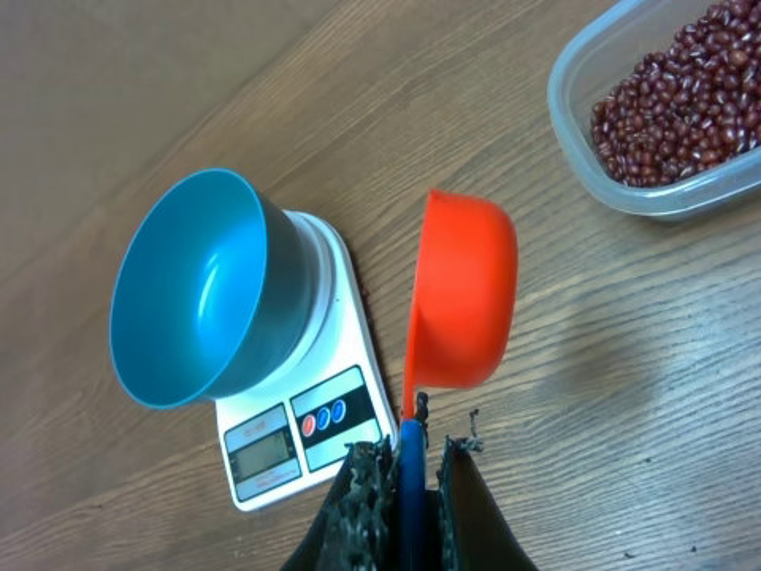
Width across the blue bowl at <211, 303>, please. 16.4cm.
